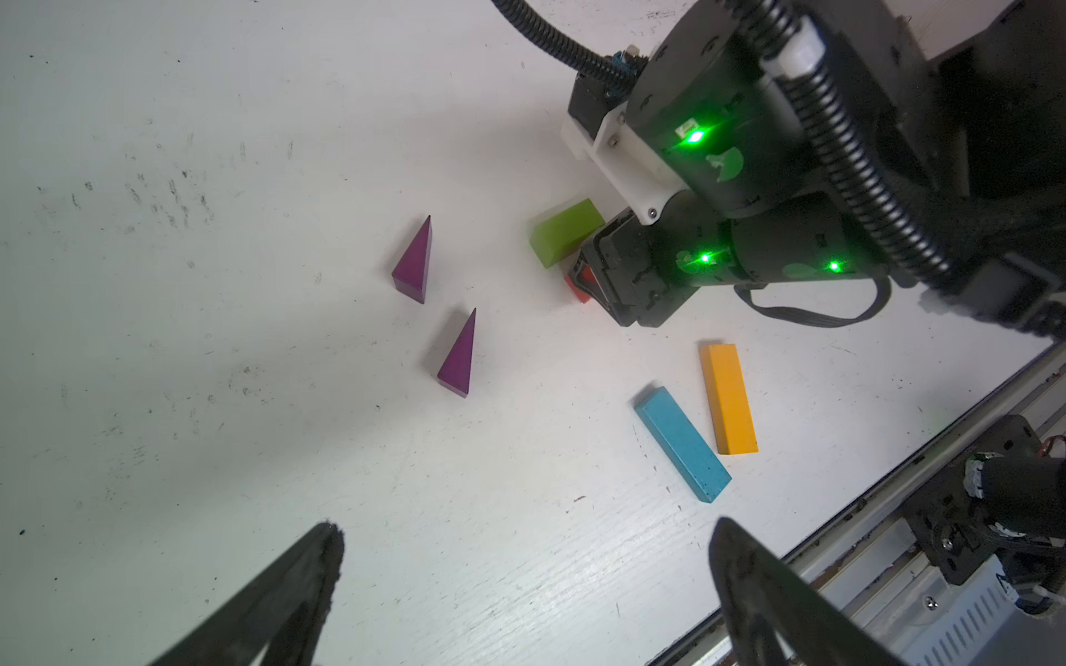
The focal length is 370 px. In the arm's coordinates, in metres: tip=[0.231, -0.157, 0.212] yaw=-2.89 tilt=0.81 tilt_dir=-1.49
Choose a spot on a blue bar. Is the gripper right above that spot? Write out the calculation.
Blue bar: pixel (672, 428)
Where the gripper would land: (480, 489)
Error right in the picture ~ 0.156 m
Error up in the picture ~ 0.042 m
Picture right, in the arm's axes = (cos(yaw), sin(yaw)) = (cos(-2.89), sin(-2.89)) = (-0.969, -0.249)
Picture up, in the arm's axes = (-sin(yaw), cos(yaw)) = (0.249, -0.969)
Move = error right * picture right + error up * picture up = 0.156 * (-0.969, -0.249) + 0.042 * (0.249, -0.969) = (-0.141, -0.080) m
New position = tip + move = (0.231, -0.157) + (-0.141, -0.080) = (0.090, -0.237) m
Distance to move = sqrt((-0.141)**2 + (-0.080)**2) = 0.162 m
Lined up (within 0.02 m)? 0.162 >= 0.02, so no
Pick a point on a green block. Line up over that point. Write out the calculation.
Green block: pixel (557, 237)
Where the gripper would land: (480, 489)
Error right in the picture ~ 0.057 m
Error up in the picture ~ 0.191 m
Picture right, in the arm's axes = (cos(yaw), sin(yaw)) = (cos(-2.89), sin(-2.89)) = (-0.969, -0.249)
Picture up, in the arm's axes = (-sin(yaw), cos(yaw)) = (0.249, -0.969)
Move = error right * picture right + error up * picture up = 0.057 * (-0.969, -0.249) + 0.191 * (0.249, -0.969) = (-0.008, -0.199) m
New position = tip + move = (0.231, -0.157) + (-0.008, -0.199) = (0.223, -0.356) m
Distance to move = sqrt((-0.008)**2 + (-0.199)**2) = 0.199 m
Lined up before the move (within 0.02 m)? 0.199 >= 0.02, so no
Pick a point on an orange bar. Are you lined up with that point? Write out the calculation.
Orange bar: pixel (727, 394)
Where the gripper would land: (480, 489)
Error right in the picture ~ 0.213 m
Error up in the picture ~ 0.070 m
Picture right, in the arm's axes = (cos(yaw), sin(yaw)) = (cos(-2.89), sin(-2.89)) = (-0.969, -0.249)
Picture up, in the arm's axes = (-sin(yaw), cos(yaw)) = (0.249, -0.969)
Move = error right * picture right + error up * picture up = 0.213 * (-0.969, -0.249) + 0.070 * (0.249, -0.969) = (-0.189, -0.121) m
New position = tip + move = (0.231, -0.157) + (-0.189, -0.121) = (0.042, -0.278) m
Distance to move = sqrt((-0.189)**2 + (-0.121)**2) = 0.224 m
Lined up (within 0.02 m)? 0.224 >= 0.02, so no
